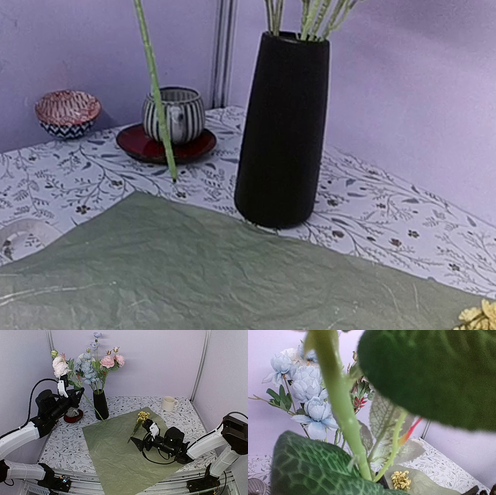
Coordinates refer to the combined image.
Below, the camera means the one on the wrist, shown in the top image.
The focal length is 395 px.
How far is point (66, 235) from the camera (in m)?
0.393
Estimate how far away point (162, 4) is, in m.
0.714
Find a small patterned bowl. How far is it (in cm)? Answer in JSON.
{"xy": [68, 110], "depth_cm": 68.6}
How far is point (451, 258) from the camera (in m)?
0.417
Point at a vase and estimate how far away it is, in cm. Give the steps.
Pixel: (282, 130)
Edges: (245, 125), (324, 136)
Size in the image = sqrt((324 - 245)^2 + (136 - 125)^2) = 80 px
Physical size: about 8.7 cm
Depth = focal length * physical size / size in the image = 395 * 8.7 / 80 = 43.0 cm
